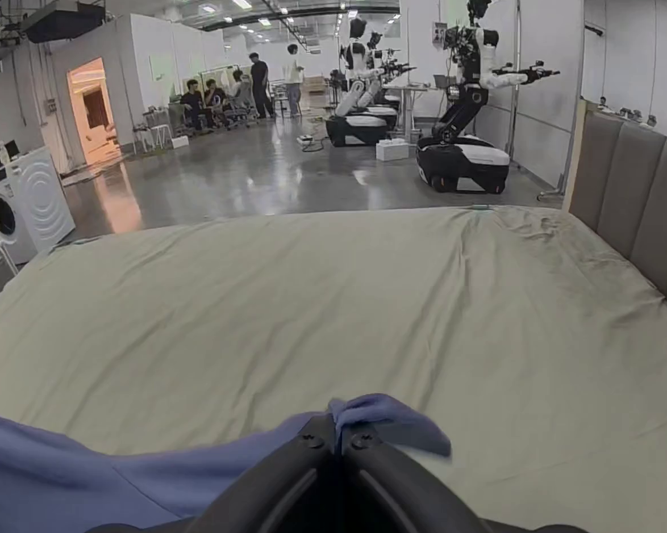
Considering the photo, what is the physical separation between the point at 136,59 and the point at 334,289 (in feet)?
24.36

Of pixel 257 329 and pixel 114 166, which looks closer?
pixel 257 329

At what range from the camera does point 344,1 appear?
5761mm

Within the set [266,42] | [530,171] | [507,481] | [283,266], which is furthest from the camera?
[266,42]

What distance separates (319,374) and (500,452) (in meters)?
0.27

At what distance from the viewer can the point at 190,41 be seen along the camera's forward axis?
6083mm

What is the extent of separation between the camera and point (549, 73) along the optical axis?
170.0 cm

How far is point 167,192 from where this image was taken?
3.03m

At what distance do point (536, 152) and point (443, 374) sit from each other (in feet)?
9.52

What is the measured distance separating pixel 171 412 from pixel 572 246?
0.96 meters

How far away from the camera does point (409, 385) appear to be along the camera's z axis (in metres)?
0.41

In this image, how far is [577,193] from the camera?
2.755 feet

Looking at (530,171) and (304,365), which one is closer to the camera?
(304,365)

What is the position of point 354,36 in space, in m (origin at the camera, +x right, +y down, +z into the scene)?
(0.237, -2.702, 3.176)

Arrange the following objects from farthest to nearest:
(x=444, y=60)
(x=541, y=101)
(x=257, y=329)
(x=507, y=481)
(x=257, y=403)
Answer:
(x=444, y=60), (x=541, y=101), (x=257, y=329), (x=257, y=403), (x=507, y=481)

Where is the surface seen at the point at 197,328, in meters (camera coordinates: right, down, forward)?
(-0.242, 0.108, 0.538)

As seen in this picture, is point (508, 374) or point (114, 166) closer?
point (508, 374)

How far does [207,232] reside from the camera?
0.89 meters

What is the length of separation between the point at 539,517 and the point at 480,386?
0.652 ft

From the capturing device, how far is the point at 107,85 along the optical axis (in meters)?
5.23

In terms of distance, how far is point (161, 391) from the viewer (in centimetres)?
41.8

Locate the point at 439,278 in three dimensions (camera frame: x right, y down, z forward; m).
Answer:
(0.212, 0.022, 0.624)

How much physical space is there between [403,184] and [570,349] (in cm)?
229.1
